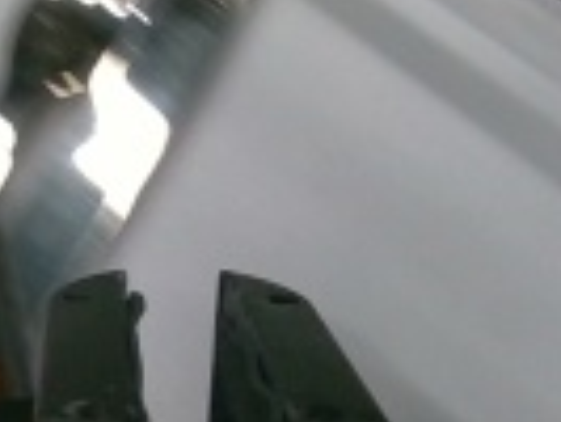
distance from point column 208, row 170 to point column 487, row 2 in inches? Round it.
Answer: distance from point column 208, row 170 to point column 487, row 2 is roughly 2 in
depth check: point column 238, row 390 vs point column 153, row 238, which is farther
Answer: Measured from the camera, the farther of point column 238, row 390 and point column 153, row 238 is point column 153, row 238.
Going by depth from the camera, is point column 360, row 40 the nearer one relative to point column 542, row 403? (Y/N)
Answer: N
How much distance separates the camera from point column 487, row 2 in inches? Round it.
Answer: The range from the camera to point column 487, row 2 is 7 in.
